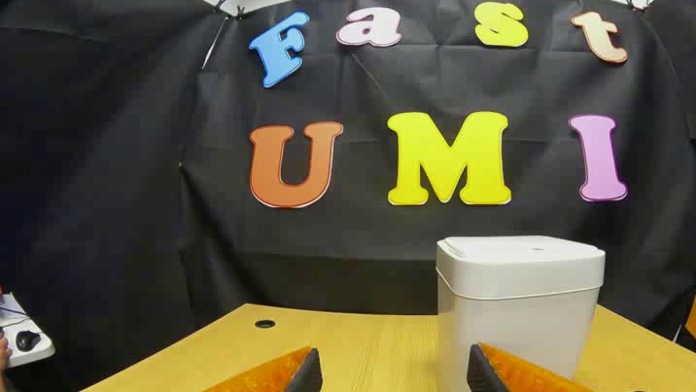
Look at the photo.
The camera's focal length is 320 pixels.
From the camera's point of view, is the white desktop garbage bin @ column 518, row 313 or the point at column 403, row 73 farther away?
The point at column 403, row 73.
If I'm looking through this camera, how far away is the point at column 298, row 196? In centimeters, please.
Around 84.7 centimeters.
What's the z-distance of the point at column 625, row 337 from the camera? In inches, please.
Around 15.8 inches.
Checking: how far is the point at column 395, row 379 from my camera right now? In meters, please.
Around 0.429 meters.
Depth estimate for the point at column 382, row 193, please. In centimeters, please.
Around 81.0 centimeters.
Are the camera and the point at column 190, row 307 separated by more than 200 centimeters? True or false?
False.
